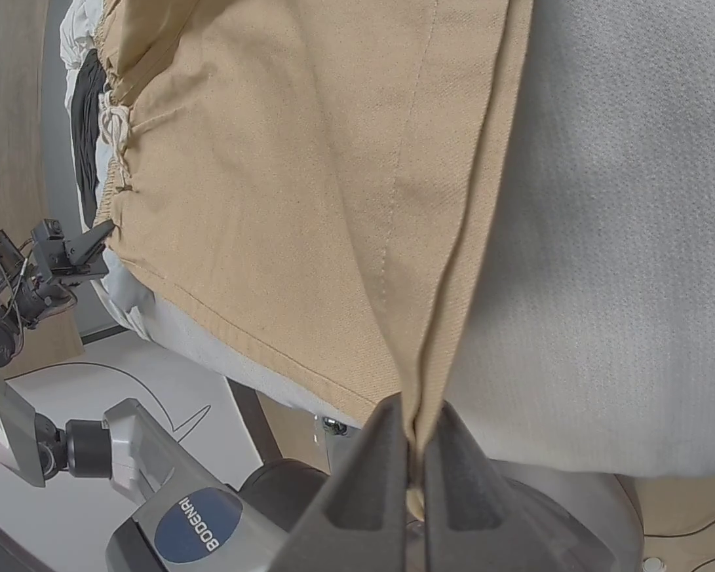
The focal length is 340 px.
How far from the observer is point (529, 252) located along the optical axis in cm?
11.5

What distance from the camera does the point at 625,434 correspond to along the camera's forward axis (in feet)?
0.38

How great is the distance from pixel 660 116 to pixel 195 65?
0.28 meters

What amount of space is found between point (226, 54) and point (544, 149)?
0.670 ft

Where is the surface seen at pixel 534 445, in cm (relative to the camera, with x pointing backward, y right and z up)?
(-15.0, 8.4, -8.3)

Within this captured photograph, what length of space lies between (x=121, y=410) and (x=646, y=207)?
2.075 ft

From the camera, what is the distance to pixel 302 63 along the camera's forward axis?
0.14 metres

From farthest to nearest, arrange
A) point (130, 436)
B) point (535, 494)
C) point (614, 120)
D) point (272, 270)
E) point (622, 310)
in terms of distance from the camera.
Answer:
point (130, 436), point (535, 494), point (272, 270), point (622, 310), point (614, 120)

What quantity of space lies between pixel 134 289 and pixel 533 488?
561 mm

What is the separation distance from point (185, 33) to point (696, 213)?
34.6 centimetres

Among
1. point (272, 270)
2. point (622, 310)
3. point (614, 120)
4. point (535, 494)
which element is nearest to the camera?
point (614, 120)

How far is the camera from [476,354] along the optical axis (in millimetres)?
147

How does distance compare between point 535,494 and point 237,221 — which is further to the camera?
point 535,494

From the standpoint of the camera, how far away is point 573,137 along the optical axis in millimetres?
90

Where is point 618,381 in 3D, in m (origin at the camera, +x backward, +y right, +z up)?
(-0.109, 0.100, -0.042)

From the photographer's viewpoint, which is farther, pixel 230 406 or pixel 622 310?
pixel 230 406

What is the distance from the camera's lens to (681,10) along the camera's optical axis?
0.05 metres

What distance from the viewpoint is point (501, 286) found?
12.8cm

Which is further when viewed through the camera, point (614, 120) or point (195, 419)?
point (195, 419)

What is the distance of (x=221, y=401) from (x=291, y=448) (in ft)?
1.07

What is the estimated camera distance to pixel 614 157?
84mm

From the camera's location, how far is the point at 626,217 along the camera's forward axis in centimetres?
8.8

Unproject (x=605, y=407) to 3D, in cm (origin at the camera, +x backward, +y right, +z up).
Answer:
(-11.7, 10.0, -5.6)
